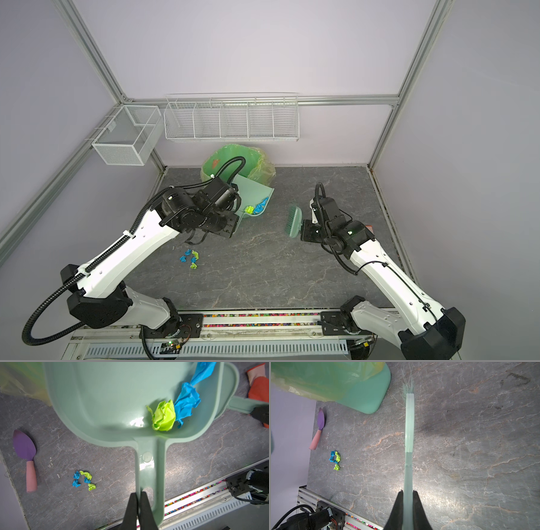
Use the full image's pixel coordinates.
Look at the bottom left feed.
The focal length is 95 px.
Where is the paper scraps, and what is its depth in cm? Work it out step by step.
Location: (164, 415)
Edge pixels: (152, 419), (175, 413)
Size in pixels = sqrt((175 - 152)**2 + (419 - 413)**2) = 24 px
Real size ~ 2.4 cm
Depth = focal length * real size / size in pixels = 95 * 2.4 / 24 = 9.5 cm
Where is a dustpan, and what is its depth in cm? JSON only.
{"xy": [108, 398], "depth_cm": 9.7}
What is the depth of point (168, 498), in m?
0.36
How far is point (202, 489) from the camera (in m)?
0.37
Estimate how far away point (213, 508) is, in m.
0.37
